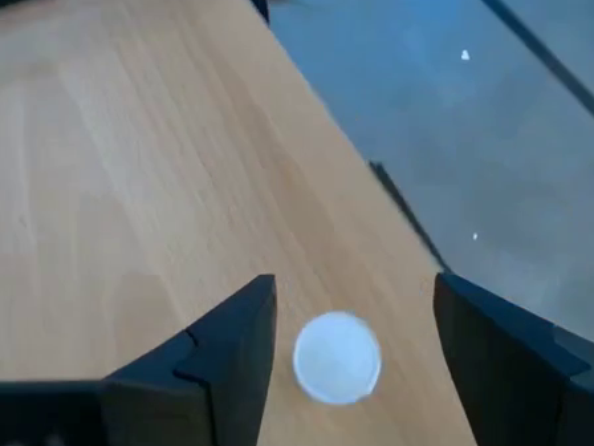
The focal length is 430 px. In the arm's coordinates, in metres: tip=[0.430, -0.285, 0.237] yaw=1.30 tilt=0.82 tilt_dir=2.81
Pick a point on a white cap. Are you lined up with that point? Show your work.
White cap: pixel (337, 357)
Where the gripper would land, going straight down: (349, 313)
Offset right in the picture ≈ -0.004 m
Offset up in the picture ≈ -0.012 m
Picture right, in the arm's axes = (cos(yaw), sin(yaw)) = (cos(1.30), sin(1.30)) = (0.267, 0.964)
Picture up, in the arm's axes = (-sin(yaw), cos(yaw)) = (-0.964, 0.267)
Move = offset right × picture right + offset up × picture up = -0.004 × (0.267, 0.964) + (-0.012) × (-0.964, 0.267) = (0.011, -0.007) m
Target = tip + move = (0.430, -0.285) + (0.011, -0.007) = (0.441, -0.292) m
Distance to move = √(0.011² + (-0.007)²) = 0.013 m
Lined up (within 0.02 m)? 0.013 < 0.02, so yes
